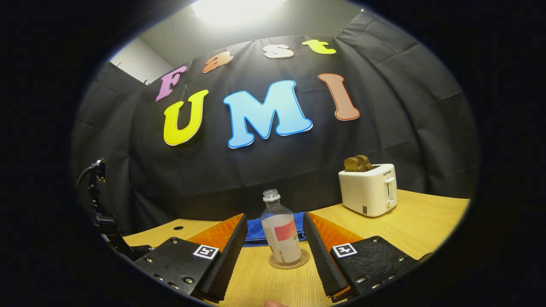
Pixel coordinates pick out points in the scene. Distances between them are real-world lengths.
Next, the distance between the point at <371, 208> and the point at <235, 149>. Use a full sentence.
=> Measured point to point, the point at <371, 208> and the point at <235, 149> are 22.6 inches apart.
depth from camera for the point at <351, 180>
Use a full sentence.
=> From where the picture was taken, the point at <351, 180> is about 15.8 inches away.
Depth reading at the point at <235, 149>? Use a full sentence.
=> The depth of the point at <235, 149> is 22.8 inches.
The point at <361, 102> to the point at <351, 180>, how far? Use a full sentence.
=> The distance of the point at <361, 102> from the point at <351, 180> is about 17.6 inches.
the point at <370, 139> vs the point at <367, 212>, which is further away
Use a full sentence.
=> Comparing the point at <367, 212> and the point at <370, 139>, the more distant object is the point at <370, 139>.
